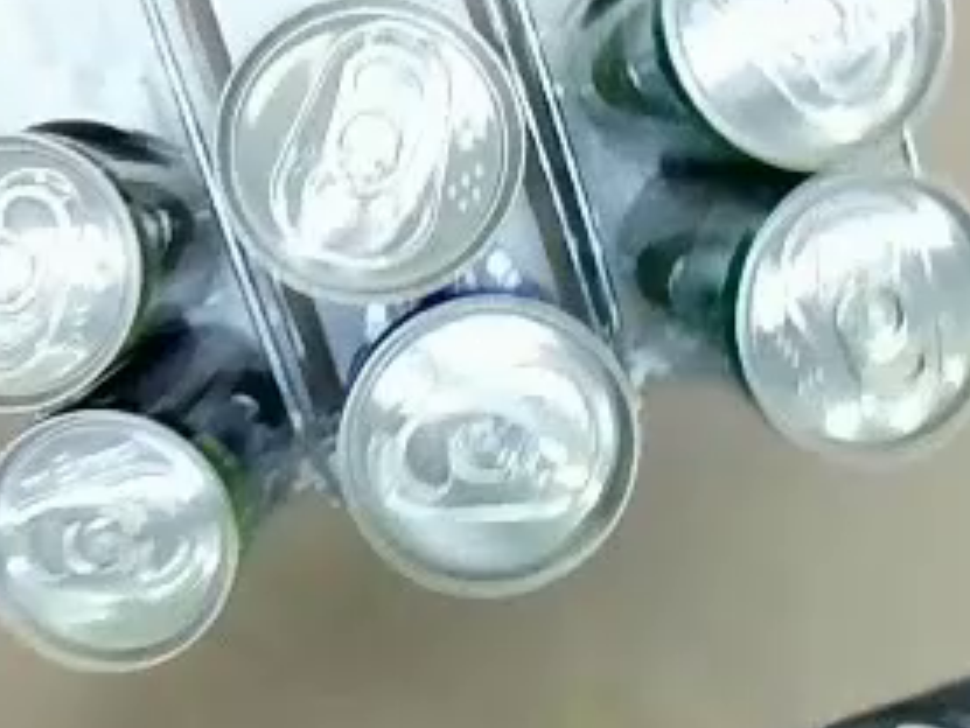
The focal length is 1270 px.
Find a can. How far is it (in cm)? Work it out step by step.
Location: (369, 120)
Opposite edges: (260, 255), (478, 37)
Size in pixels = √((478 − 260)² + (255 − 37)²) = 308 px
True size ≈ 5.1 cm
Depth = focal length × true size / size in pixels = 1270 × 5.1 / 308 = 21.0 cm
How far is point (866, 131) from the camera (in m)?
0.204
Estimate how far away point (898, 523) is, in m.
0.377
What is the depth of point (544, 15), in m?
0.322
